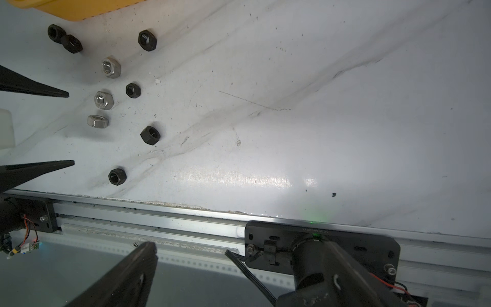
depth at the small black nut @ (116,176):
294 millimeters.
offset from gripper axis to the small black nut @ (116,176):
Left 212 millimeters, then down 76 millimeters.
